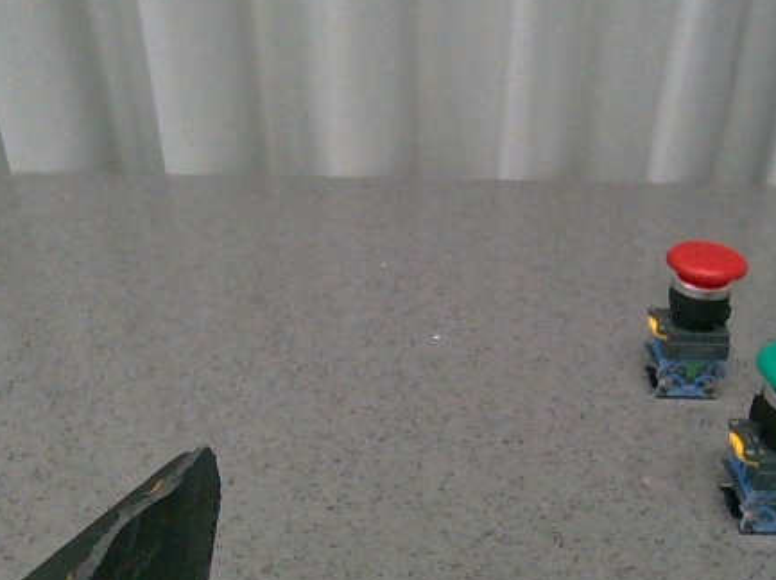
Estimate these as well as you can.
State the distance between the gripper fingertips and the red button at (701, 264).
274 millimeters.

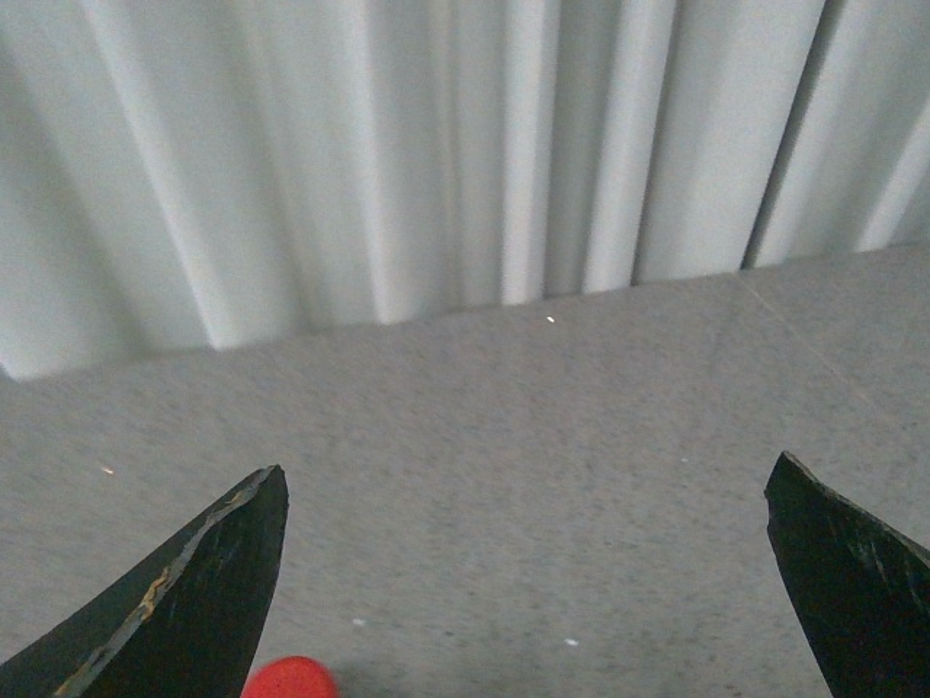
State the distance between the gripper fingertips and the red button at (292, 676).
171 millimeters.

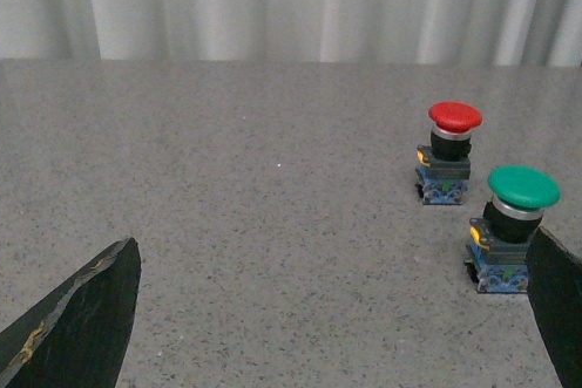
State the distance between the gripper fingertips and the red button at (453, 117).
273 millimeters.

